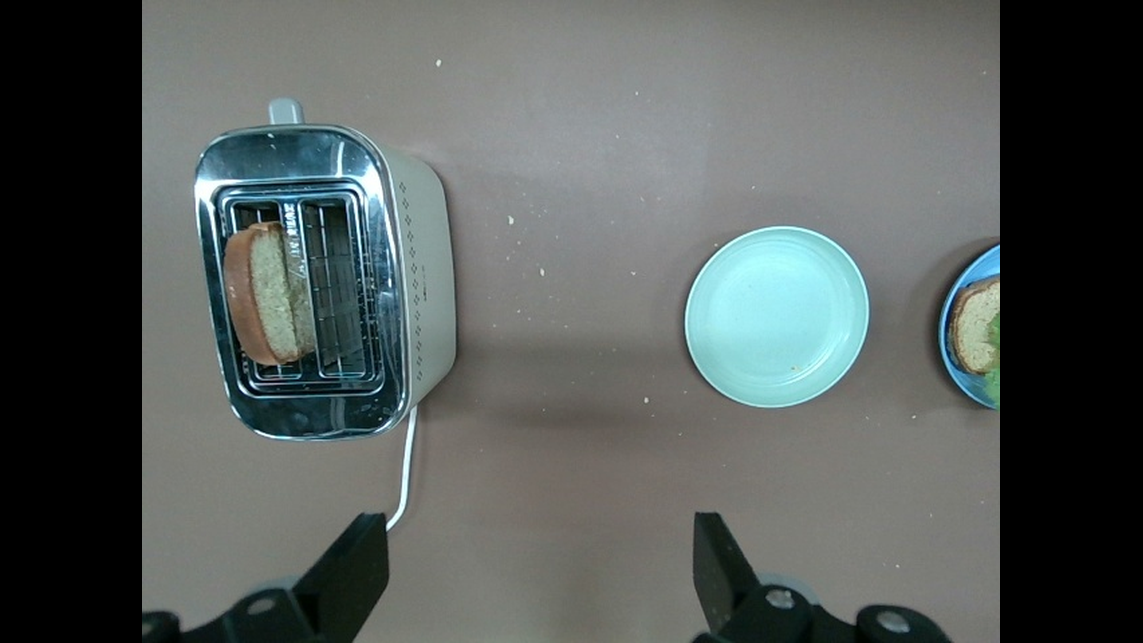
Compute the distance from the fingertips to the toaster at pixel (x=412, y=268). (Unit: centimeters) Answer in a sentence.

The toaster at pixel (x=412, y=268) sits 31.2 cm from the gripper's fingertips.

